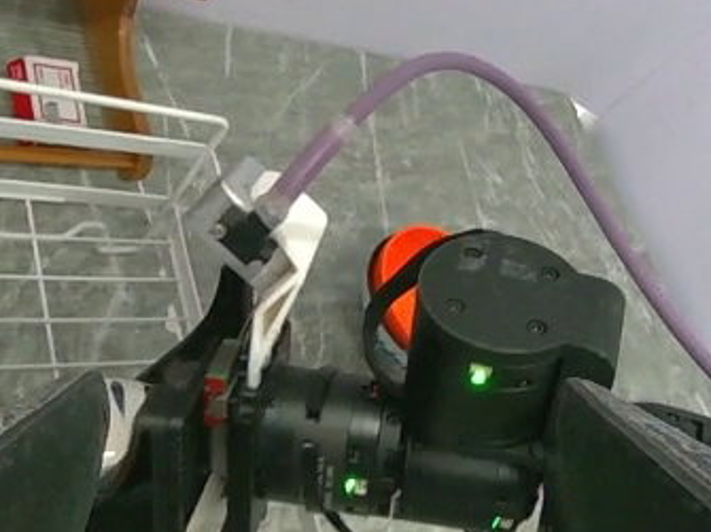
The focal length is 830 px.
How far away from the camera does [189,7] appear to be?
2.301 feet

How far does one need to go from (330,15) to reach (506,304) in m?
0.56

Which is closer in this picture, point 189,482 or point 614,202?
point 189,482

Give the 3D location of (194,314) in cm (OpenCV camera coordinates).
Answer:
(-10.8, 3.3, 55.5)

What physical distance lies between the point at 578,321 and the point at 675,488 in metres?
0.17

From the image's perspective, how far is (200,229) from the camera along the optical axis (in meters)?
0.31

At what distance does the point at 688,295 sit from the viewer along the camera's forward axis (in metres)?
0.96

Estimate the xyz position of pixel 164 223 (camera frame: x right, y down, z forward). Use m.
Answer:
(-0.134, -0.030, 0.581)

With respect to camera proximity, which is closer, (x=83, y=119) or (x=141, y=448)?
(x=141, y=448)

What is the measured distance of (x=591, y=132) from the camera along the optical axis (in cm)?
102.4

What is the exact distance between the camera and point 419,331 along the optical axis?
0.28 m

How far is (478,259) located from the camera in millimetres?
290

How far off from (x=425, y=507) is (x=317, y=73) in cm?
52.5

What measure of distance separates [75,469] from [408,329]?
44.0 cm

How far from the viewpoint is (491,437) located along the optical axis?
296 mm

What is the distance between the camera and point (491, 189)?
2.728ft

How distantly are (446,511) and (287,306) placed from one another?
4.02 inches

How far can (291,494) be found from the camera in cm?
33.1

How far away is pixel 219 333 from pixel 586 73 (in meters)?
0.73

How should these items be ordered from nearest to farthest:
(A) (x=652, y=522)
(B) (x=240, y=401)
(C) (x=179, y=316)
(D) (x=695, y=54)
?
(A) (x=652, y=522), (B) (x=240, y=401), (C) (x=179, y=316), (D) (x=695, y=54)

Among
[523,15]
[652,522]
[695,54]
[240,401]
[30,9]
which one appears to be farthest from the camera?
[695,54]

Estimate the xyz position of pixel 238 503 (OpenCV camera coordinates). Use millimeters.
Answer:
(-46, 93, 321)

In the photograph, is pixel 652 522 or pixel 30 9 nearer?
pixel 652 522
